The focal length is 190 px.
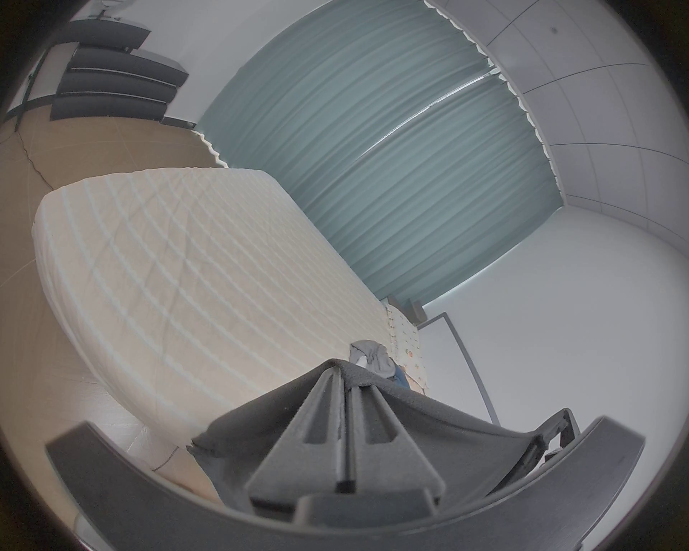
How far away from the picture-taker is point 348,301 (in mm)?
1174

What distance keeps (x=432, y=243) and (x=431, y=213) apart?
29.9 centimetres

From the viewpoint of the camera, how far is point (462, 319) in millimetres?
1519

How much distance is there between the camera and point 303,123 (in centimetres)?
139.8

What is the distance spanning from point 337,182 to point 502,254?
76.34 inches

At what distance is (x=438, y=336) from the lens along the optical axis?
1.55 m

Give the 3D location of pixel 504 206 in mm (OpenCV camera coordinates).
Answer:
(1658, -710, 1472)

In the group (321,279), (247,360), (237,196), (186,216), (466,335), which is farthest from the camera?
(466,335)

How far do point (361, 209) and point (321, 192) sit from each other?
406 millimetres

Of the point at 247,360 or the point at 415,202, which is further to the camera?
the point at 415,202

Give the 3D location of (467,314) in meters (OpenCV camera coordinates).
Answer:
(1.153, 0.367, 1.520)

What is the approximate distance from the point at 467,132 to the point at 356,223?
1392 millimetres

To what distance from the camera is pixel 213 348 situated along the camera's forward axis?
15.02 inches

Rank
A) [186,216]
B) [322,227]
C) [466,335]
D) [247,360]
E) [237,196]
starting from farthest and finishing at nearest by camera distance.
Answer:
[322,227]
[466,335]
[237,196]
[186,216]
[247,360]

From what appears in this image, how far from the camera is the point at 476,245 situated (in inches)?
66.76

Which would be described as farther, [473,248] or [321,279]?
[473,248]

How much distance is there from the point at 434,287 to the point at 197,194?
2.17 meters

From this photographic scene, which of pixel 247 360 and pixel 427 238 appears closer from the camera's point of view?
pixel 247 360

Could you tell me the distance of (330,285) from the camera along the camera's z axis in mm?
1102

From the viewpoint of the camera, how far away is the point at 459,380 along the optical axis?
3.617 ft

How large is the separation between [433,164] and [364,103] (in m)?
0.83

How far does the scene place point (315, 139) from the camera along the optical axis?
1457mm

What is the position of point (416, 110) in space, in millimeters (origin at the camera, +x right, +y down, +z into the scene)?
(648, -1454, 1244)
